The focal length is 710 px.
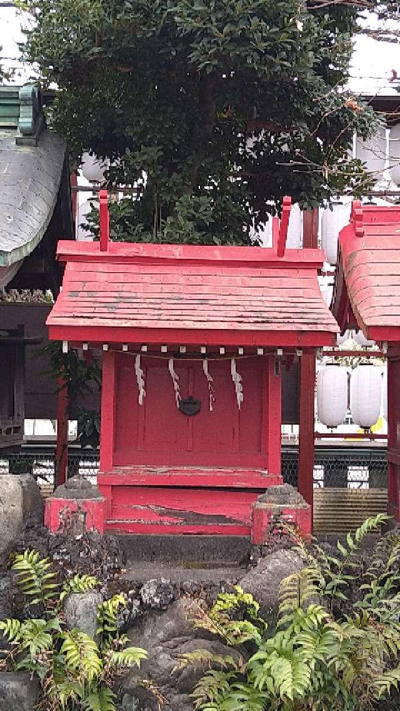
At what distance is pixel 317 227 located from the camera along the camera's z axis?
42.4ft

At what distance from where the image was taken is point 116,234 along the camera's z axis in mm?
11047

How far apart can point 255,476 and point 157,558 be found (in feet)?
4.81

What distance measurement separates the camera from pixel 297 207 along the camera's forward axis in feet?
42.4

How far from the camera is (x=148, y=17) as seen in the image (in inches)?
393

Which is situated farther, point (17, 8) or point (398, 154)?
point (17, 8)

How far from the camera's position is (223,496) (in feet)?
28.1

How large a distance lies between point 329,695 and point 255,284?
454cm

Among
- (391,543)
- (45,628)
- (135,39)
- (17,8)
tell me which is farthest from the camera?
(17,8)

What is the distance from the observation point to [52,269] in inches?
477

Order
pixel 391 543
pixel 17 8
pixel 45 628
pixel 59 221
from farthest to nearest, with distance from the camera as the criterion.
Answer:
pixel 17 8 > pixel 59 221 > pixel 391 543 > pixel 45 628

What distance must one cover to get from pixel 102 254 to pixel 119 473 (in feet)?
8.81

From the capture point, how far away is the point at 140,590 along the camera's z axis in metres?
7.00

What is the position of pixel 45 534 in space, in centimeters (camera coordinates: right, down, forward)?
(-167, 194, 771)

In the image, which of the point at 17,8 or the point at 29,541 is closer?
the point at 29,541

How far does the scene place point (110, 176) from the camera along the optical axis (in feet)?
40.7

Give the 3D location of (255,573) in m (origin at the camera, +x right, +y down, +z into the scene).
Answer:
(0.56, 2.19, 7.16)

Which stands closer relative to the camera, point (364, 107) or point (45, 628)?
point (45, 628)

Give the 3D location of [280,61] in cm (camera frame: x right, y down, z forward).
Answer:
(109, -395, 958)

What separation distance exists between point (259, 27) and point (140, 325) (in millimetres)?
4637

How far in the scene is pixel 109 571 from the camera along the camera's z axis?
7316mm

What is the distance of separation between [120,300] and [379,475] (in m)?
8.37

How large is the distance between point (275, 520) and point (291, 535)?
26 cm
